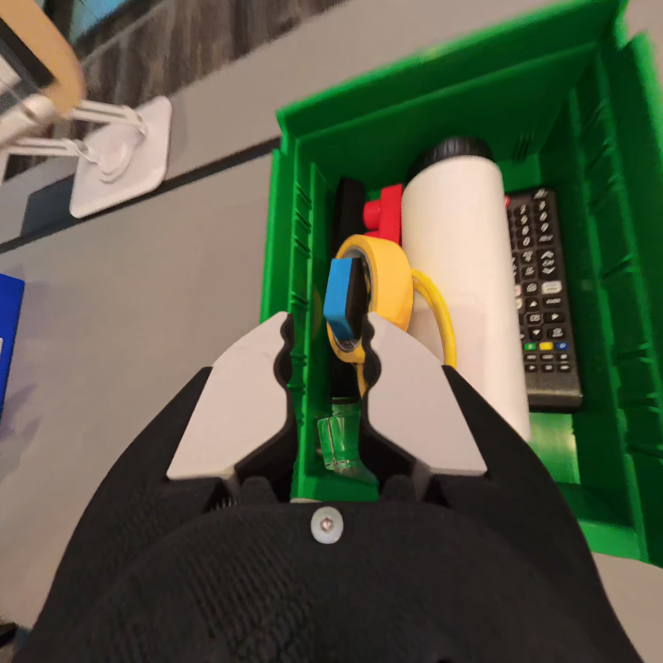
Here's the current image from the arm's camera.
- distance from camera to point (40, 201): 0.55 m.
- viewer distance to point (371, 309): 0.17 m.
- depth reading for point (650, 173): 0.13 m.
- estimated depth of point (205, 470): 0.06 m.
